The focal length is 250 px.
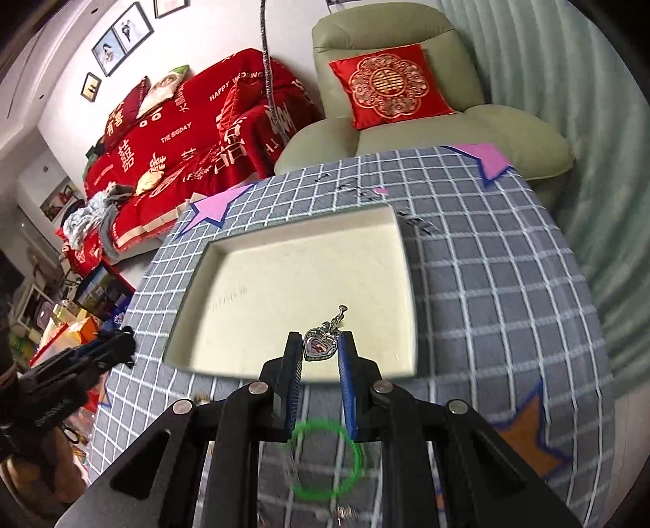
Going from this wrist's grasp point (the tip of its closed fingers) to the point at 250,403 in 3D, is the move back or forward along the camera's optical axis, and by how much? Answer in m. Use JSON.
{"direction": "back", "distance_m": 0.062}

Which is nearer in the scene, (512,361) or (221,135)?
(512,361)

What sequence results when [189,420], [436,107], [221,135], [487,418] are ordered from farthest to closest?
[221,135], [436,107], [487,418], [189,420]

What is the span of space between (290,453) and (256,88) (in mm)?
1380

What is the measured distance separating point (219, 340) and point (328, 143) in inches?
26.37

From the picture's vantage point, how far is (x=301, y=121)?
3.760ft

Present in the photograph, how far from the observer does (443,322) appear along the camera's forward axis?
222mm

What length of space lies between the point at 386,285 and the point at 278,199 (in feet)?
0.937

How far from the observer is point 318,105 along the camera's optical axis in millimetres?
1319

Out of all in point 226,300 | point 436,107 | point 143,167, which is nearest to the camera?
point 226,300

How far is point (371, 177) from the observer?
402 millimetres

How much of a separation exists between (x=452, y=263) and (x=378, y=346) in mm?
129

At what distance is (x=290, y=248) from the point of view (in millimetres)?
352

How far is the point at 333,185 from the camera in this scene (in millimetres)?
424

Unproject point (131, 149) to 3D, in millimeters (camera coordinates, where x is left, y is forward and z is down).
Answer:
(1535, 1419, -1056)

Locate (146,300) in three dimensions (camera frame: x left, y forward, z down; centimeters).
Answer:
(34.2, 41.1, 4.6)

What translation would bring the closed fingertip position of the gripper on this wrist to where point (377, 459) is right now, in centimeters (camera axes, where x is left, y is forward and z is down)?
(-4.9, 3.8, 11.8)

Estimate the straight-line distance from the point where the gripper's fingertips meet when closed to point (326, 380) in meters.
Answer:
0.088

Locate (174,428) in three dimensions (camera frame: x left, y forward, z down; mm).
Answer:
(40, 52, 42)

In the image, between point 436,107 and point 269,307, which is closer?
point 269,307

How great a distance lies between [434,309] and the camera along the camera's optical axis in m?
0.233

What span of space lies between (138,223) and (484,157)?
1682 mm

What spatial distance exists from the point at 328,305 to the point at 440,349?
129mm

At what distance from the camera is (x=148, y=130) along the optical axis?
1.312 m

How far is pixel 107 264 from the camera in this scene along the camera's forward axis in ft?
1.839

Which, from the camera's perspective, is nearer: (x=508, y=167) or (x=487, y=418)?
(x=487, y=418)

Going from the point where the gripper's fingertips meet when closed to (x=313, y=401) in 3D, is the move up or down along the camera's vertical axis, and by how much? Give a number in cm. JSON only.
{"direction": "down", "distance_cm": 8.1}
